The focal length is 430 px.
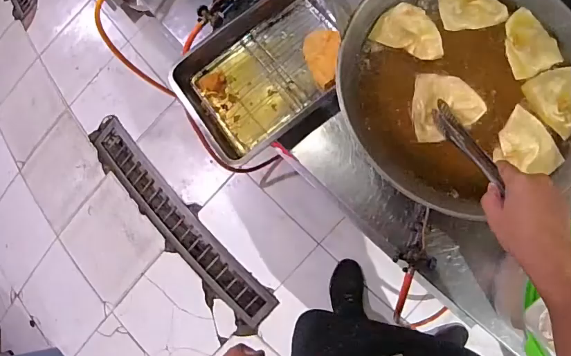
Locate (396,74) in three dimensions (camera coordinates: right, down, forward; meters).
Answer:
(0.179, -0.171, 0.668)

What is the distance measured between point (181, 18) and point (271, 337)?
109.1 cm

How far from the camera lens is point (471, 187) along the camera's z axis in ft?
2.04

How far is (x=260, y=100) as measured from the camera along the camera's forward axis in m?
0.92

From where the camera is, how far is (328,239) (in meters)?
1.49

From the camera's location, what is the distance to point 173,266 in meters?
1.63

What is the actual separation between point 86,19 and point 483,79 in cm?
201.8

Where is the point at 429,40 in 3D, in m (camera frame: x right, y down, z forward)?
(0.240, -0.235, 0.670)

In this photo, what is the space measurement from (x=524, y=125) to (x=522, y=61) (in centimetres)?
12.2

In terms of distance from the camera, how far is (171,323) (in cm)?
156.2

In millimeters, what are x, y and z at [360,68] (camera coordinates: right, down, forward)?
(120, -180, 677)

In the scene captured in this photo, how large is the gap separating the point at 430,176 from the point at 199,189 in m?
1.15

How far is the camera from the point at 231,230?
1.60 metres

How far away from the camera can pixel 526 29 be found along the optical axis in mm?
649

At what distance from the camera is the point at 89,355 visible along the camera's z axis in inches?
63.06

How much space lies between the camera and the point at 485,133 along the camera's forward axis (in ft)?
2.06
